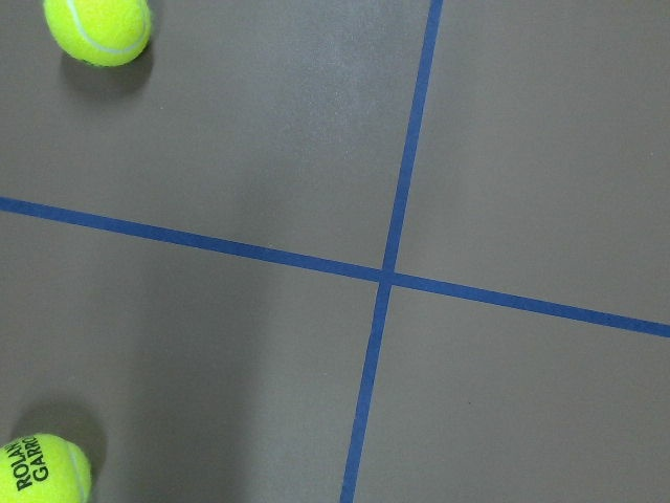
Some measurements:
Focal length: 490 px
Please tell me the depth of the spot at 613,267 as seen from the camera. Report lengths in mm. Answer in a sentence.
The picture puts the spot at 613,267 at a depth of 392 mm.
please estimate depth for the spot at 393,233
Report lengths in mm. Answer in a sentence.
The z-distance from the camera to the spot at 393,233 is 380 mm.
Calculate the distance from the spot at 260,487 to the spot at 298,245. Report lengths in mm. Answer in a sentence.
The straight-line distance between the spot at 260,487 and the spot at 298,245 is 182 mm.
Check whether the distance from the camera to the spot at 551,19 exceeds 200 mm. Return a boolean.
true
Need depth of the spot at 280,146 from the camera. Report lengths in mm. Answer in a sentence.
The distance between the lens and the spot at 280,146 is 378 mm.
